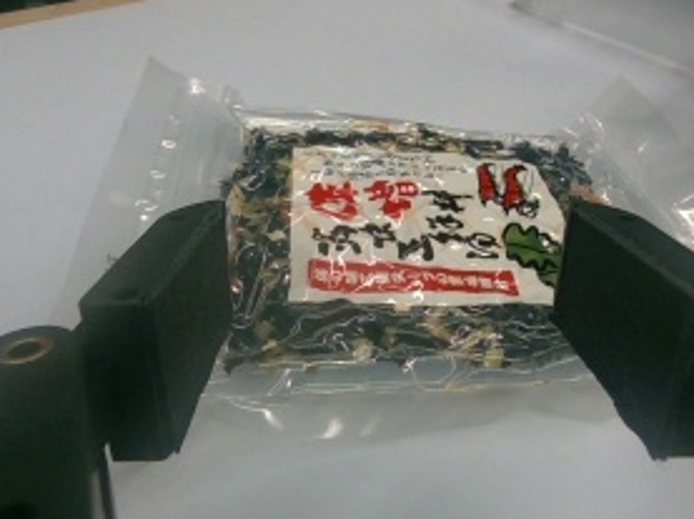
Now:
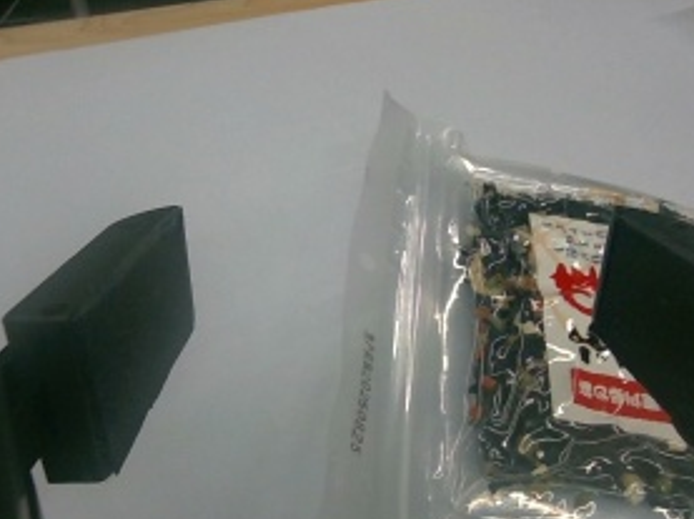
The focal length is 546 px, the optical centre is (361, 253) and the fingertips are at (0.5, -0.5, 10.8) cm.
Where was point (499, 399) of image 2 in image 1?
[241, 296]
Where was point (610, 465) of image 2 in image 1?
[338, 332]
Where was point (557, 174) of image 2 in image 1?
[326, 113]
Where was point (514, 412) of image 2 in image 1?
[255, 304]
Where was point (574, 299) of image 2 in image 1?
[323, 207]
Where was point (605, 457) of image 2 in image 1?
[333, 326]
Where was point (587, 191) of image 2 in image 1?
[351, 124]
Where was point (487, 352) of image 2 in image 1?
[234, 260]
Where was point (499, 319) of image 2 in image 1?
[250, 233]
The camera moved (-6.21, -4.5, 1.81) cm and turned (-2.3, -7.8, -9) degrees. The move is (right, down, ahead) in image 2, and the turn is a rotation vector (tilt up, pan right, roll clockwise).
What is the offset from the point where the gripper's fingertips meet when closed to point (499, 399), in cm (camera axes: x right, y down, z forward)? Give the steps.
Match in image 1: (241, 296)
Lens distortion: small
With the camera's turn undone = (241, 296) rotated by (2.3, 7.8, 9) degrees = (314, 260)
Parallax in x = 314 - 499 = -185 px
Pixels from centre = 314 - 361 = -47 px
Depth = (focal length × move right - pixels from centre × move ahead) / parallax = (546 × (-6.21) - (-47) × 1.81) / (-185) = (-3390.66 - (-85.07)) / (-185) = -3305.59 / (-185) = 17.9 cm
Right of the camera = (x - centre x) × depth / focal length = (499 - 361) × 17.9 / 546 = 4.5 cm
Down from the camera = (y - centre y) × depth / focal length = (399 - 253) × 17.9 / 546 = 4.8 cm
From the fingertips = (right, down, depth) - fingertips = (4.5, 4.8, 17.9) - (0.5, -0.5, 10.8) = (4.0, 5.3, 7.1) cm
Between the fingers? no
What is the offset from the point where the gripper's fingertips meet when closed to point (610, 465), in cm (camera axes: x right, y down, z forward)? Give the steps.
Match in image 1: (338, 332)
Lens distortion: small
With the camera's turn undone = (338, 332) rotated by (2.3, 7.8, 9) degrees = (402, 311)
Parallax in x = 402 - 610 = -208 px
Pixels from centre = 402 - 361 = 41 px
Depth = (focal length × move right - pixels from centre × move ahead) / parallax = (546 × (-6.21) - 41 × 1.81) / (-208) = (-3390.66 - 74.21) / (-208) = -3464.87 / (-208) = 16.7 cm
Right of the camera = (x - centre x) × depth / focal length = (610 - 361) × 16.7 / 546 = 7.6 cm
Down from the camera = (y - centre y) × depth / focal length = (465 - 253) × 16.7 / 546 = 6.5 cm
From the fingertips = (right, down, depth) - fingertips = (7.6, 6.5, 16.7) - (0.5, -0.5, 10.8) = (7.1, 7.0, 5.9) cm
Between the fingers? no
